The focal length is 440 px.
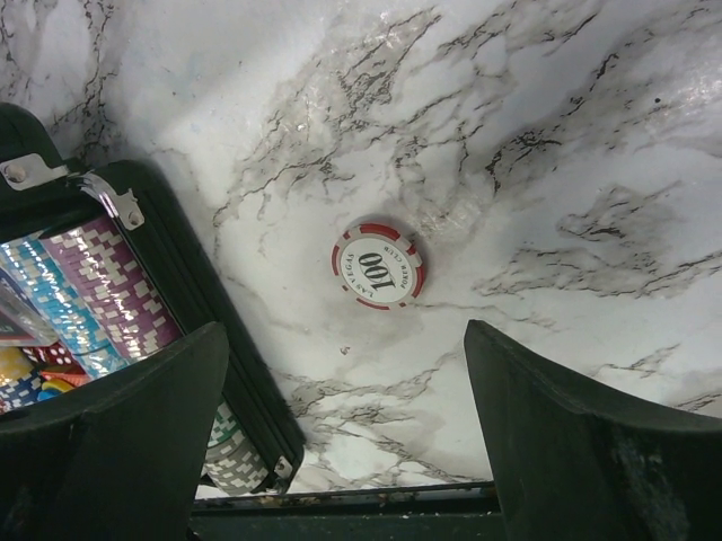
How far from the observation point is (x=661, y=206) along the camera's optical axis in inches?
5.40

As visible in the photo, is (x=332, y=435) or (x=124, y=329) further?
(x=332, y=435)

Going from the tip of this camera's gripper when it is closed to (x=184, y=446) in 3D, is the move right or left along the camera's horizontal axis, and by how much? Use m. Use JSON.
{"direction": "left", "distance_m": 0.040}

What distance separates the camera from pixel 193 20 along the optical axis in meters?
0.161

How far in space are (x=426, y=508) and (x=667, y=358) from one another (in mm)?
188

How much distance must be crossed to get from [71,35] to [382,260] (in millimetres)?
162

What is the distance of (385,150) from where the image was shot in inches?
6.34

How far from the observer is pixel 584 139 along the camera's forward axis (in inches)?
5.31

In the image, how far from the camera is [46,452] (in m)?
0.064

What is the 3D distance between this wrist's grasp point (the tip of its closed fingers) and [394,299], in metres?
0.046

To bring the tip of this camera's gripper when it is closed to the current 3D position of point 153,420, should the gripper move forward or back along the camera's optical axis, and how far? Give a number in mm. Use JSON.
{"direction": "back", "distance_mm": 53}

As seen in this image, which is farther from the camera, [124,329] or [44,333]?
[44,333]

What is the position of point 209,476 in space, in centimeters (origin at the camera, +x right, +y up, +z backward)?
(-9.2, -12.2, -26.3)

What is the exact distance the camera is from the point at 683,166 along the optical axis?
5.07 inches

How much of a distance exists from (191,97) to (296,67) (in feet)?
0.170

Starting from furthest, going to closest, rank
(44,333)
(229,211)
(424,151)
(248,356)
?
1. (44,333)
2. (248,356)
3. (229,211)
4. (424,151)

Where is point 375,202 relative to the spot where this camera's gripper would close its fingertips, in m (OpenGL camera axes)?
(0.010, 0.047, -0.025)

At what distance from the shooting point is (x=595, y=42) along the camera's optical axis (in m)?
0.121

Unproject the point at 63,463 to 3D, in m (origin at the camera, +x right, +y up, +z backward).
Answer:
(-0.046, -0.029, -0.067)

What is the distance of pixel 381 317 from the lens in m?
0.206

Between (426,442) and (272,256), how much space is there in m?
0.133

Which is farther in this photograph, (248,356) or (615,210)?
(248,356)

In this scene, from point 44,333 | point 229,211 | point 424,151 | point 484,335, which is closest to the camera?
point 484,335

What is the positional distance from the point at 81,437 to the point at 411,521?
0.281m

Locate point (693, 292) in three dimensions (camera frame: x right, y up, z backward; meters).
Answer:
(0.111, -0.007, -0.147)

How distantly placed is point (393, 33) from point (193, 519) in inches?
19.77

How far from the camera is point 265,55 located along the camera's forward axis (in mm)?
158
